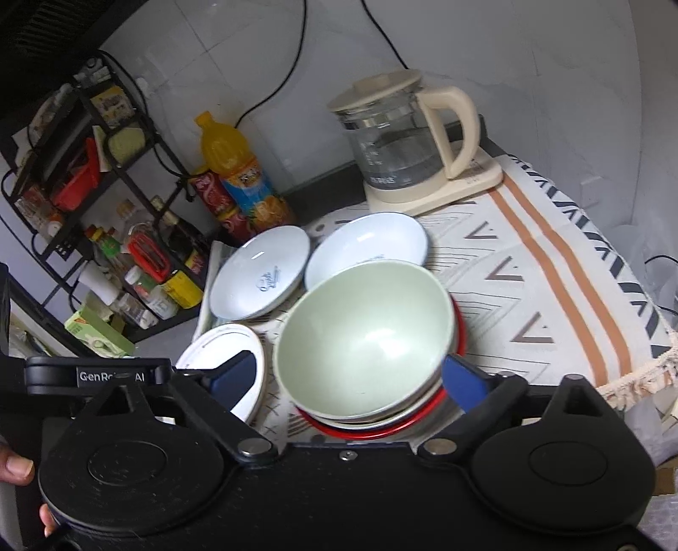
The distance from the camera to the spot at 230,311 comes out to 49.0 centimeters.
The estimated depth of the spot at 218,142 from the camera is 46.8 centimeters.
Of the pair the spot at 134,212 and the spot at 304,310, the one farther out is the spot at 134,212.
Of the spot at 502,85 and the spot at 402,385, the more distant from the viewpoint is the spot at 502,85.
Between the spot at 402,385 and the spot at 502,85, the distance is 59.2 centimeters.
